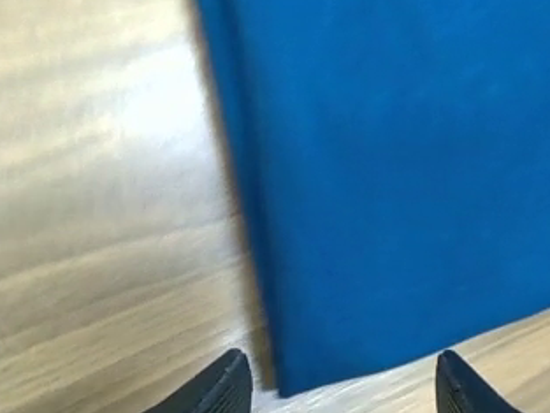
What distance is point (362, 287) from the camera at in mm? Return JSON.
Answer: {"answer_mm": 205}
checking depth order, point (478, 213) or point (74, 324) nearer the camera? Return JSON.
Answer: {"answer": "point (74, 324)"}
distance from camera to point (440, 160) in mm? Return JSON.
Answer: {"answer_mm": 217}
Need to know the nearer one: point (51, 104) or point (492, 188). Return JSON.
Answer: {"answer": "point (51, 104)"}
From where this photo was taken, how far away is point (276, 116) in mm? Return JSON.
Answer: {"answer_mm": 198}
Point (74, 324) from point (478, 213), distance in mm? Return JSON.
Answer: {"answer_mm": 127}
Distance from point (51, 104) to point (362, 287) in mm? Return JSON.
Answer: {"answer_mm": 97}
